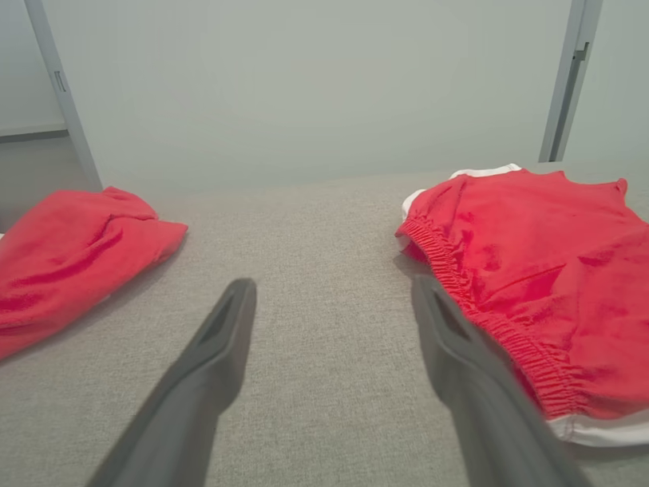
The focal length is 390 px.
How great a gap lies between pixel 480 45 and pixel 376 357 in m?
0.723

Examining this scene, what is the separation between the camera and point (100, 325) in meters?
0.281

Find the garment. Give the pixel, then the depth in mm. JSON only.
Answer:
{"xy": [13, 283], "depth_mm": 268}

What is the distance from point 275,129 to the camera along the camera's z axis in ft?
2.566

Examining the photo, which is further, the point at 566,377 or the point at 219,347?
the point at 566,377

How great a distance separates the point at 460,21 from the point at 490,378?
2.667ft

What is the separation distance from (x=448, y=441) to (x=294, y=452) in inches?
3.17

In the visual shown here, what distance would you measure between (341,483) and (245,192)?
1.238 feet

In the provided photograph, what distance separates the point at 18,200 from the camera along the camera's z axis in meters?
1.592

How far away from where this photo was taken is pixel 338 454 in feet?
0.645

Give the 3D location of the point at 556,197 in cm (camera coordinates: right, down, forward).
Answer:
(23.3, -4.7, 38.8)

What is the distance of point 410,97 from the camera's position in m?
0.778

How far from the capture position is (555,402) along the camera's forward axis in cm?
17.5

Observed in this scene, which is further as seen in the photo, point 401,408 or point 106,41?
point 106,41

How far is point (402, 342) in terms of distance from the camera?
0.820ft

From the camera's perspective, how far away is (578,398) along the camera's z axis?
0.174m

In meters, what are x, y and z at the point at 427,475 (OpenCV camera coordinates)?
(0.051, 0.115, 0.187)
